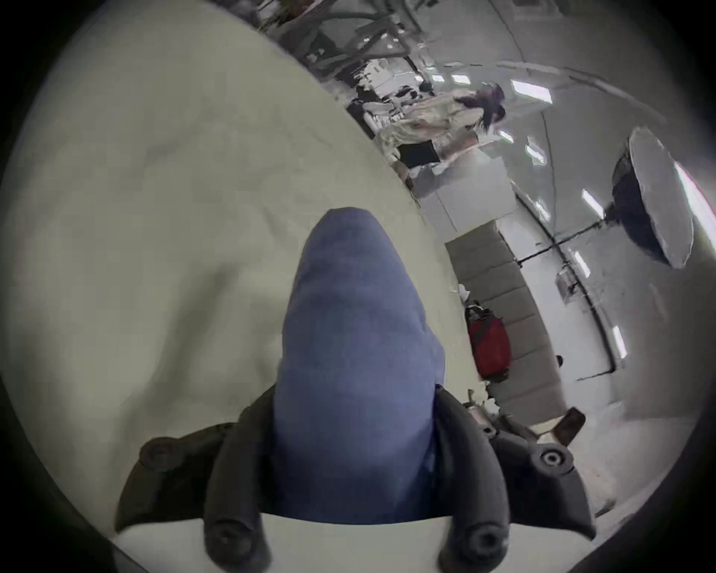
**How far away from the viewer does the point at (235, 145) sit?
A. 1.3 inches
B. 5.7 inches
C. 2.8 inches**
B.

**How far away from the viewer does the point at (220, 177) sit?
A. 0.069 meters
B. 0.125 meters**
B.

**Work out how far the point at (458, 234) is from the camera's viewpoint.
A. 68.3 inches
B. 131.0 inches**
B.

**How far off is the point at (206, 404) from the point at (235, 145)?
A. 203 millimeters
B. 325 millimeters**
A.

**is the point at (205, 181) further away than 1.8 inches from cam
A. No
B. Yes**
B.

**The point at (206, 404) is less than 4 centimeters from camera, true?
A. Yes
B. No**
B.

